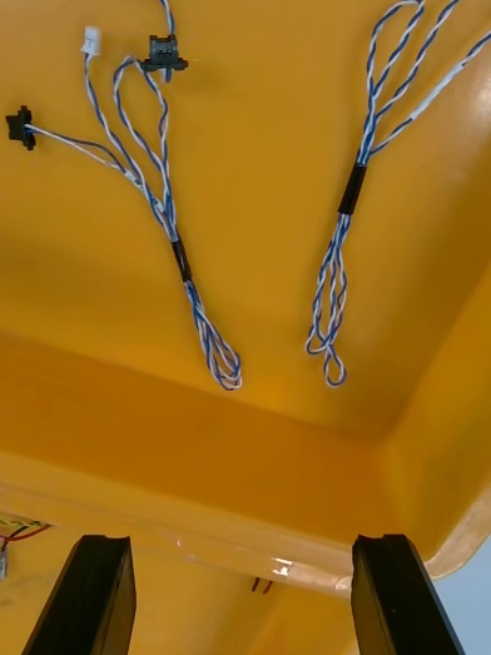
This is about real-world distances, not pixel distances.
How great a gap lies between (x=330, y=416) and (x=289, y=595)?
0.135 metres

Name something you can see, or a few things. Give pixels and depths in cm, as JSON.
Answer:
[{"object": "yellow bins", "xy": [257, 74], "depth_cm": 17.6}]

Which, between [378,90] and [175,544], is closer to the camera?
[378,90]

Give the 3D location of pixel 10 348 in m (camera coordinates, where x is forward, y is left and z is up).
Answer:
(0.224, 0.107, -0.010)

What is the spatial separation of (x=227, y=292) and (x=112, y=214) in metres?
0.058

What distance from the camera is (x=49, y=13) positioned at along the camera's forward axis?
0.167 meters

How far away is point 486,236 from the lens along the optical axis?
20.3 cm

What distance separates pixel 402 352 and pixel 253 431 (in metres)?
0.078

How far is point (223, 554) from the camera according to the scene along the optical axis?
200 millimetres

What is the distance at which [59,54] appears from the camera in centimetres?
17.3

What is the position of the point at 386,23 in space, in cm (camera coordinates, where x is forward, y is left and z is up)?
(16.8, -4.9, 10.6)

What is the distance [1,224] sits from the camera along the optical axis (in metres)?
0.204

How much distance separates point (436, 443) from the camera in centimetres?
21.5

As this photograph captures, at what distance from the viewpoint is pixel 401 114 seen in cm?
18.2

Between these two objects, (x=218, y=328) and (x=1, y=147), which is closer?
(x=1, y=147)

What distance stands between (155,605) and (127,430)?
0.171 m

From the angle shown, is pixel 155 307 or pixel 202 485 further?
pixel 155 307

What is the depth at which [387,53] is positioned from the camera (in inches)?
6.78
